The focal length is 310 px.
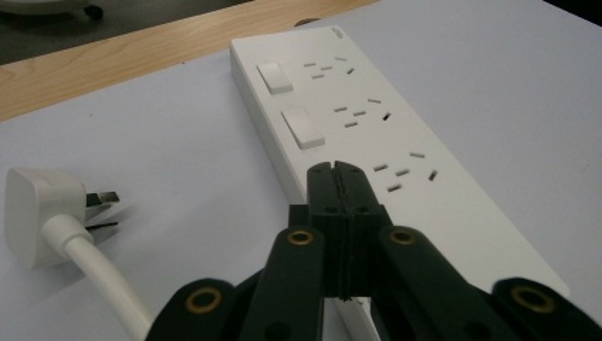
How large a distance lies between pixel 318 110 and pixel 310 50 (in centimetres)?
6.0

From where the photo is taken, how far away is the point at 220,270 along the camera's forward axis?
0.142 metres

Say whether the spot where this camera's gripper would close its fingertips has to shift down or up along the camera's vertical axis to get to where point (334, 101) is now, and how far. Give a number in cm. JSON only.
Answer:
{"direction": "up", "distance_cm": 4.8}

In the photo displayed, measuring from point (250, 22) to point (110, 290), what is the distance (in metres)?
0.290

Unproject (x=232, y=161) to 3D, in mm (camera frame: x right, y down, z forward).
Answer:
(-40, -6, 179)

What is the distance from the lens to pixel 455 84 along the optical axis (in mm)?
244

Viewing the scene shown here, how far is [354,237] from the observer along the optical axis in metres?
0.077

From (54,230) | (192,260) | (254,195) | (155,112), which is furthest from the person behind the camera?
(155,112)

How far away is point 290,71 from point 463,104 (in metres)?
0.134

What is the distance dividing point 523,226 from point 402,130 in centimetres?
8.6

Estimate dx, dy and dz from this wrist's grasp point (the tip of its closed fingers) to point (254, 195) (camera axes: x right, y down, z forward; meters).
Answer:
(-0.035, 0.006, 0.054)

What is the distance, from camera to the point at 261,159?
0.597 ft

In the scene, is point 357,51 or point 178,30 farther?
point 178,30

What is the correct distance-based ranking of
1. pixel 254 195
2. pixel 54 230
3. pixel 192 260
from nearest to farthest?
1. pixel 54 230
2. pixel 192 260
3. pixel 254 195

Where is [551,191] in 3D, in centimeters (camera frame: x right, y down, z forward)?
(15.3, 1.2, 18.7)

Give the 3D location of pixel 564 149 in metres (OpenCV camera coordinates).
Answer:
(0.181, -0.014, 0.210)

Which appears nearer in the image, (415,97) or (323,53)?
(323,53)

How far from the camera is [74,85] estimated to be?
235 millimetres

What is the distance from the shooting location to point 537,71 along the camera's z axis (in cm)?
26.6

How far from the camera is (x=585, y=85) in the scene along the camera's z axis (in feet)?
0.851

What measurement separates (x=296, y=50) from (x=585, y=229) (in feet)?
0.666

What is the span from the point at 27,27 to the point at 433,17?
1.704 m

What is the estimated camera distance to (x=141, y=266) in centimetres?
14.0

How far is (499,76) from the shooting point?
0.843 feet

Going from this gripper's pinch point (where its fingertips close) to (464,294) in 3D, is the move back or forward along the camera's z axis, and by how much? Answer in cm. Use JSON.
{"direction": "back", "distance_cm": 5.9}

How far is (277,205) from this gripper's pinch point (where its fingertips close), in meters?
0.057

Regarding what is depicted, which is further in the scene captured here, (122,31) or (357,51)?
(122,31)
